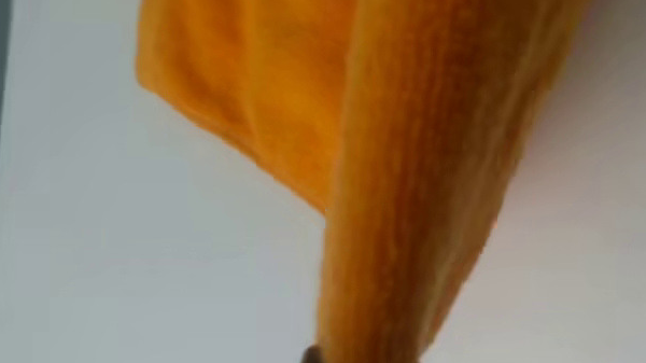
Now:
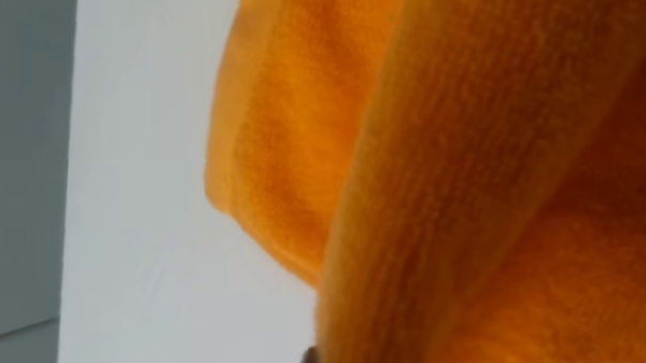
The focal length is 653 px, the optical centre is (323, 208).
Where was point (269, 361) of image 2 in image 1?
[152, 156]
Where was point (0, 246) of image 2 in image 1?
out of view
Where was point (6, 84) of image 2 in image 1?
out of view
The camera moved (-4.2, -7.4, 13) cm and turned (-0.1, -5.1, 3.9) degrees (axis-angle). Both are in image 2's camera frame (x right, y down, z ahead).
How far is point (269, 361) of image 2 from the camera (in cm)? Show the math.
In image 1: (152, 156)
Lens distortion: small
Corrected for the turn = (152, 156) rotated by (0.1, 5.1, -3.9) degrees = (210, 165)
Shift in y = 165 - 361 = -196 px
Pixels from centre = 165 - 208 = -43 px
Depth = (focal length * move down - pixels from centre * move ahead) / shift = (653 * (-7.4) - (-43) * 13) / (-196) = (-4832.2 - (-559)) / (-196) = -4273.2 / (-196) = 21.8 cm
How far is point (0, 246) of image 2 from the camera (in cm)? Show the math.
In image 1: out of view, so can't triangulate
Depth: about 41.2 cm
